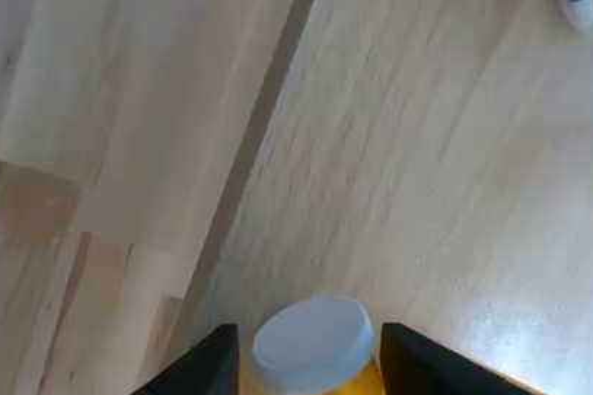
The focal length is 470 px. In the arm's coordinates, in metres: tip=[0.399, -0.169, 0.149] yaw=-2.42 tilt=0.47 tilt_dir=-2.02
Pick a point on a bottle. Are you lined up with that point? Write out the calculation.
Bottle: at (313, 341)
Going straight down, the gripper lands at: (318, 341)
Gap right in the image: about -0.004 m
Gap up in the image: about 0.003 m
Image right, in the arm's axes = (cos(yaw), sin(yaw)) = (cos(-2.42), sin(-2.42)) = (-0.751, -0.661)
Image up, in the arm's axes = (-sin(yaw), cos(yaw)) = (0.661, -0.751)
Move = gap right * image right + gap up * image up = -0.004 * (-0.751, -0.661) + 0.003 * (0.661, -0.751) = (0.005, 0.000) m
New position = tip + move = (0.399, -0.169) + (0.005, 0.000) = (0.404, -0.169) m
Length of the move = sqrt(0.005^2 + 0.000^2) = 0.005 m
Lined up (within 0.02 m)? 0.005 < 0.02, so yes
